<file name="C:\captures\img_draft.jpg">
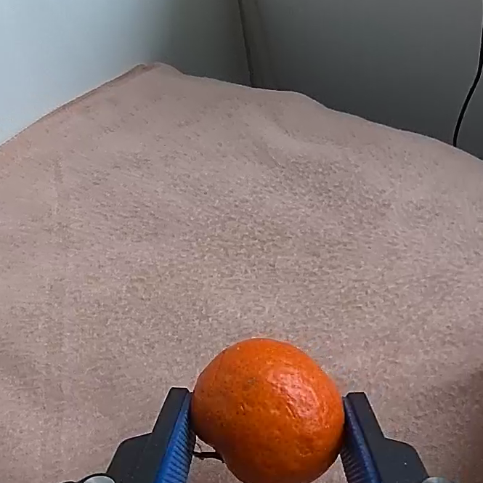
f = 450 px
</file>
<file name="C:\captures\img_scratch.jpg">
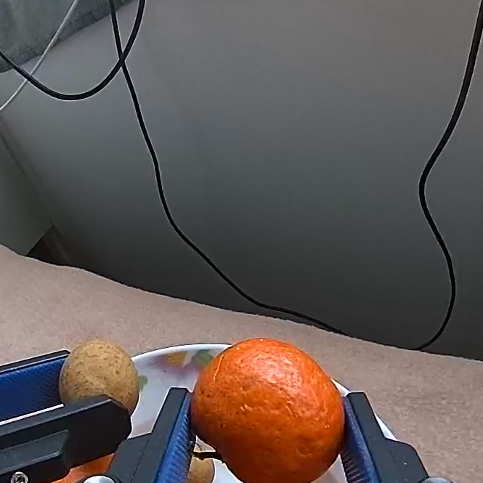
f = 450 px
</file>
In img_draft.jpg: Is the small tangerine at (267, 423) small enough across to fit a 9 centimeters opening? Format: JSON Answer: {"value": true}
